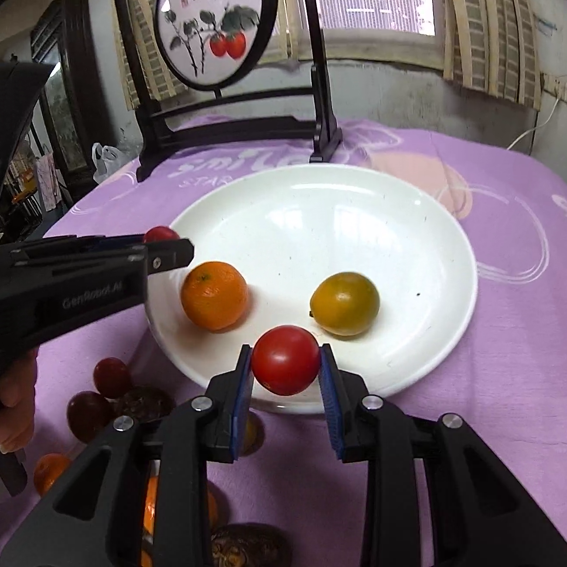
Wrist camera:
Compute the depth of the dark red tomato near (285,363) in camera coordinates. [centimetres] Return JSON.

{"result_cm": 10.0}

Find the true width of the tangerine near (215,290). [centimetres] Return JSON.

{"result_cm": 4.4}

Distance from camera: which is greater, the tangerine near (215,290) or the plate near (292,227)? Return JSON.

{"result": "plate"}

